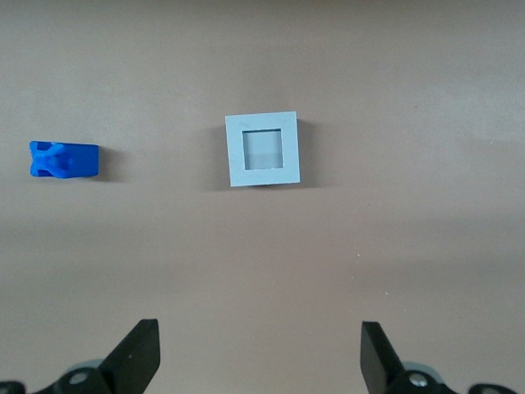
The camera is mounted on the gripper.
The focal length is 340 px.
TCP approach offset of the bright-blue plastic chunk seen at (55,160) (centimetres) = 29.0
the bright-blue plastic chunk seen at (55,160) left-right relation to gripper = left
